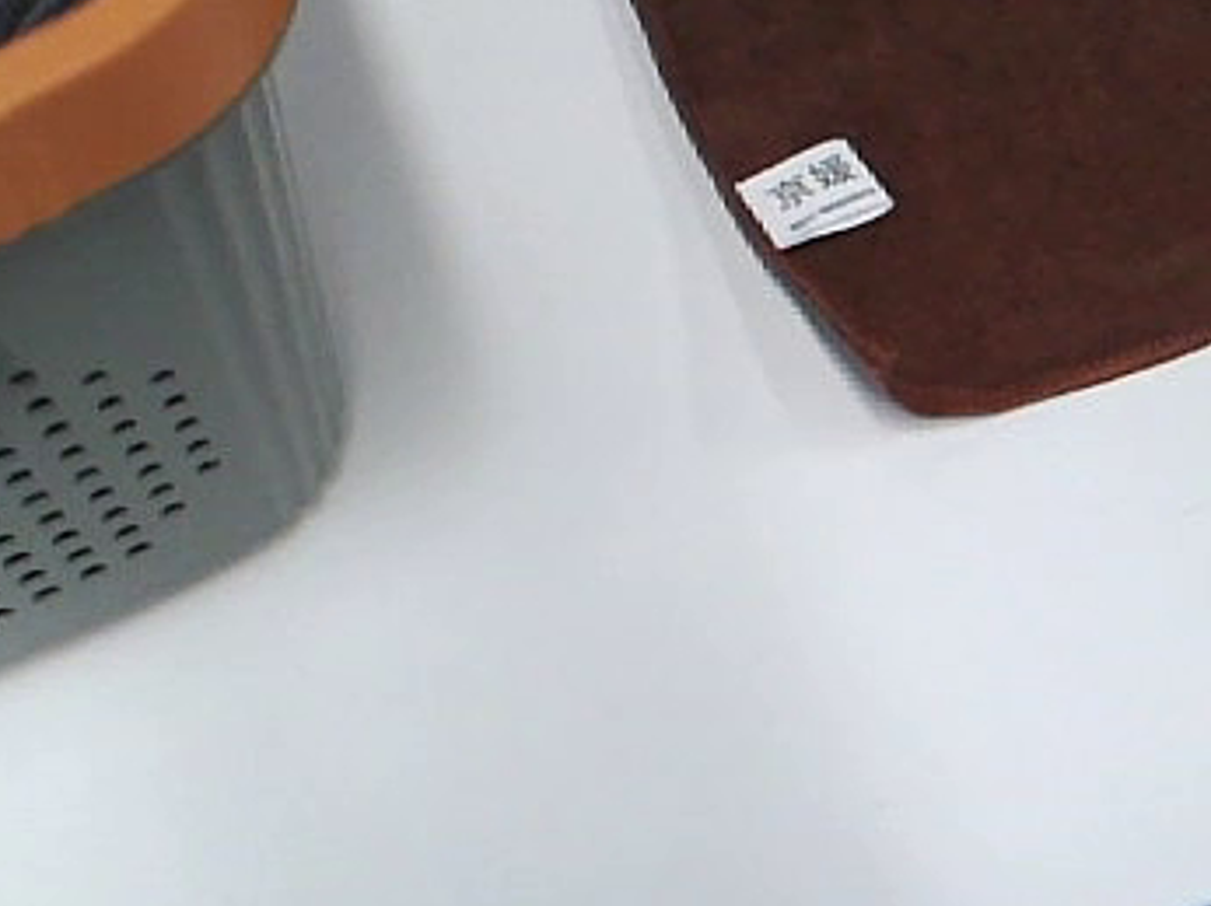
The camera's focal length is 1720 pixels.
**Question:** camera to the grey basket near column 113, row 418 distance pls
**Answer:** 319 millimeters

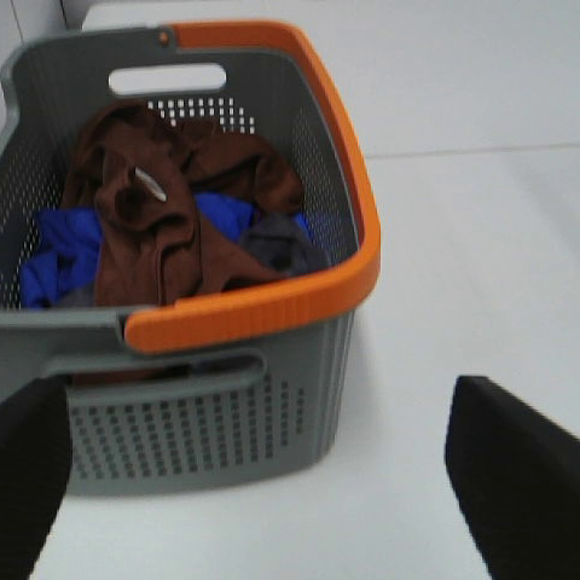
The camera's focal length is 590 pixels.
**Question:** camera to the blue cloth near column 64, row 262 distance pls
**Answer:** 490 millimeters

